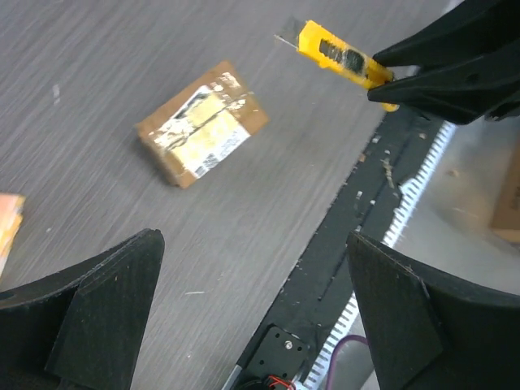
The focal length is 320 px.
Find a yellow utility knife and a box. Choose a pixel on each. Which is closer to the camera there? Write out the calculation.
Yellow utility knife: at (314, 42), depth: about 21.7 cm
Box: at (201, 125), depth: about 32.6 cm
Compare the depths: 21.7 < 32.6
Closer: yellow utility knife
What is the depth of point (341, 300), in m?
0.47
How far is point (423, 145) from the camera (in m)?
0.53
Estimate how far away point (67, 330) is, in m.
0.07
